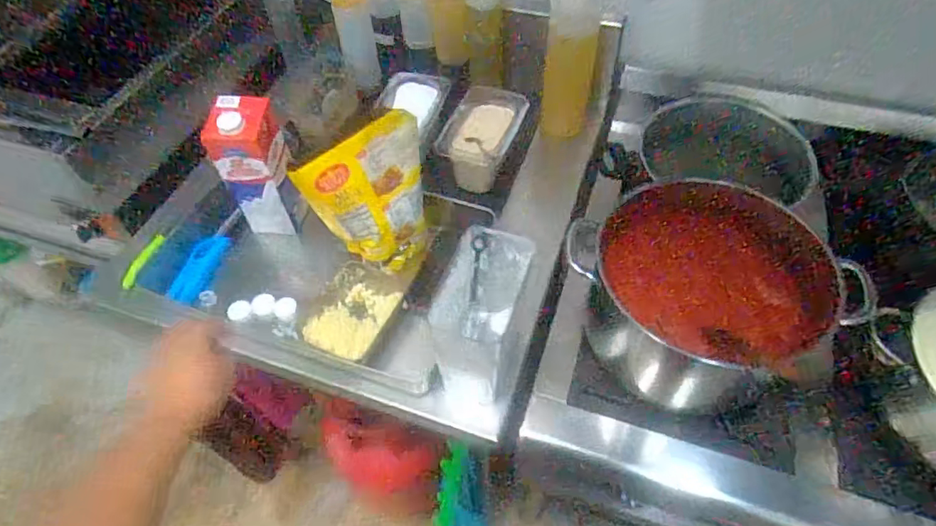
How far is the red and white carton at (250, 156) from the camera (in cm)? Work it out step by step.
Edges: (225, 95), (278, 234)
Real size ~ 21.3 cm
Size in the image = sqrt((278 - 225)**2 + (234 - 95)**2) = 149 px
Focal length ~ 550 px
Distance from the camera = focal length * real size / size in the image = 550 * 21.3 / 149 = 78.6 cm
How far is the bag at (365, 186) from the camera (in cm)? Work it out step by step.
Edges: (335, 144), (407, 261)
Real size ~ 17.8 cm
Size in the image = sqrt((407 - 335)**2 + (261 - 144)**2) = 137 px
Distance from the camera = focal length * real size / size in the image = 550 * 17.8 / 137 = 71.5 cm
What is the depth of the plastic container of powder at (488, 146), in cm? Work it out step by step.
Edges: (505, 89), (459, 188)
Real size ~ 17.4 cm
Size in the image = sqrt((505 - 459)**2 + (188 - 89)**2) = 109 px
Distance from the camera = focal length * real size / size in the image = 550 * 17.4 / 109 = 87.8 cm
